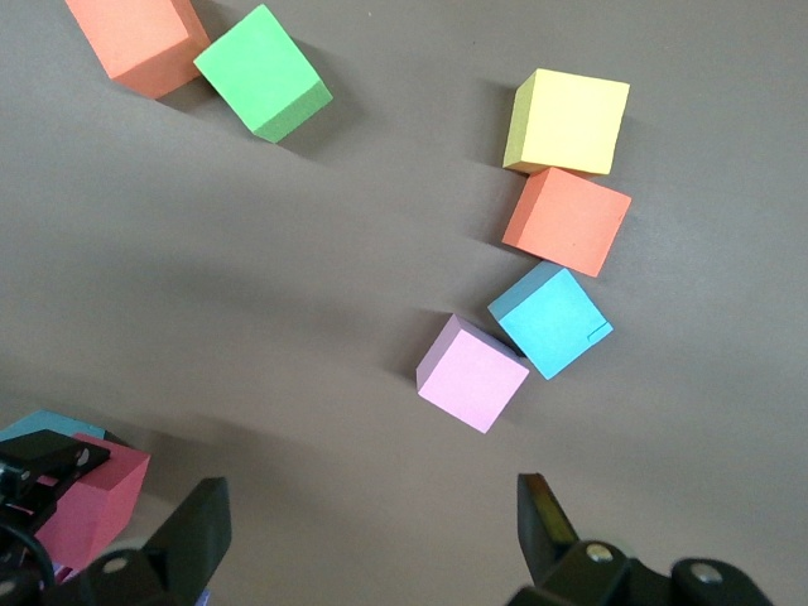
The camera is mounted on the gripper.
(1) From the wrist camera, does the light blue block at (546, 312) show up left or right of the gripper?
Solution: My answer: right.
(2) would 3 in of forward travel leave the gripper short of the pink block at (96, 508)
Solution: Yes.
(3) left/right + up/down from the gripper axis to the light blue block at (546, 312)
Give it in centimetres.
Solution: Move the gripper 11.3 cm right and 3.2 cm up.
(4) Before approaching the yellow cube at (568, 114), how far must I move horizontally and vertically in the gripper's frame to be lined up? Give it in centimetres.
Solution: The in-plane displacement from the gripper axis to the yellow cube at (568, 114) amounts to 12.1 cm right and 16.8 cm up.
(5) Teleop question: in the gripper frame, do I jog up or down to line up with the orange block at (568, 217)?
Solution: To aim directly at the orange block at (568, 217), the end effector must shift, in its own frame, up.
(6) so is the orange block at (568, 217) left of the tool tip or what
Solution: No.
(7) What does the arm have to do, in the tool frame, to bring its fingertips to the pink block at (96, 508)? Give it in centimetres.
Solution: The TCP reaches the pink block at (96, 508) after a tool-frame translation of 21.1 cm left, 10.7 cm down and 17.5 cm forward.
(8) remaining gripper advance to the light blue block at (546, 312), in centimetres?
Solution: Roughly 19.2 cm.
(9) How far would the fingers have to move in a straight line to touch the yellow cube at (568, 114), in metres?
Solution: About 0.274 m.
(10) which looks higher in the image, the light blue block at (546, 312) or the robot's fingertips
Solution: The light blue block at (546, 312) is higher in the image.
